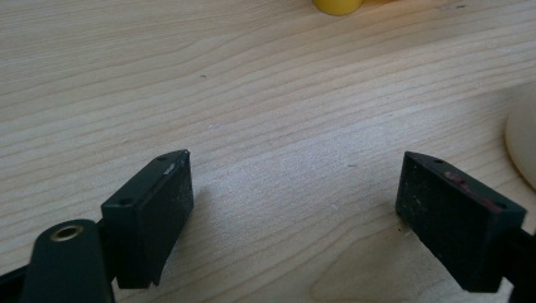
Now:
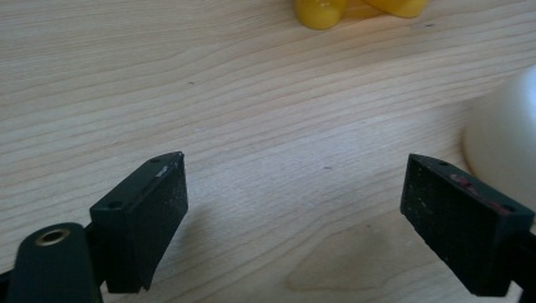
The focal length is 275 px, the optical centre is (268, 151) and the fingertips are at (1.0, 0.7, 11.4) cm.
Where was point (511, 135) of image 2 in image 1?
out of view
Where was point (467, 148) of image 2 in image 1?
[509, 142]
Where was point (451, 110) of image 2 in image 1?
[490, 100]
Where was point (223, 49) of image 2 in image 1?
[236, 39]
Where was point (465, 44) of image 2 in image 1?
[503, 26]
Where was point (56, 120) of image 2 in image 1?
[65, 118]
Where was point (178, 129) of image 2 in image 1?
[191, 125]
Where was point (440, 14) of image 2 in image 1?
out of view
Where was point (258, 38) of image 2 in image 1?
[273, 26]
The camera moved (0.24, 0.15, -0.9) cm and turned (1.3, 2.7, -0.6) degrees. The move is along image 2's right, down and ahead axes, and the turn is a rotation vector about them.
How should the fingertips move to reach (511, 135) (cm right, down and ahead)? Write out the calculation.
In image 1: out of view, so can't triangulate
Depth: about 10.1 cm
Right of the camera = (x - centre x) * depth / focal length = (511 - 268) * 10.1 / 275 = 8.9 cm
Down from the camera = (y - centre y) * depth / focal length = (135 - 151) * 10.1 / 275 = -0.6 cm
Offset = (right, down, depth) - fingertips = (8.9, -0.6, 10.1) - (1.0, 0.7, 11.4) = (7.9, -1.3, -1.3) cm
Between the fingers? no
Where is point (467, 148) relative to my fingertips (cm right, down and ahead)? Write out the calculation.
In image 1: (509, 142)
Lens distortion: small
With the camera's turn undone = (509, 142) rotated by (-1.3, -2.7, 0.6) degrees = (487, 151)
Parallax in x = 487 - 467 = 20 px
Pixels from centre = 487 - 268 = 219 px
Depth = (focal length * move right - pixels from centre * move ahead) / parallax = (275 * 0.24 - 219 * (-0.9)) / 20 = (66 - (-197.1)) / 20 = 263.1 / 20 = 13.2 cm
Right of the camera = (x - centre x) * depth / focal length = (467 - 268) * 13.2 / 275 = 9.6 cm
Down from the camera = (y - centre y) * depth / focal length = (148 - 151) * 13.2 / 275 = -0.1 cm
Offset = (right, down, depth) - fingertips = (9.6, -0.1, 13.2) - (1.0, 0.7, 11.4) = (8.6, -0.8, 1.8) cm
Between the fingers? no
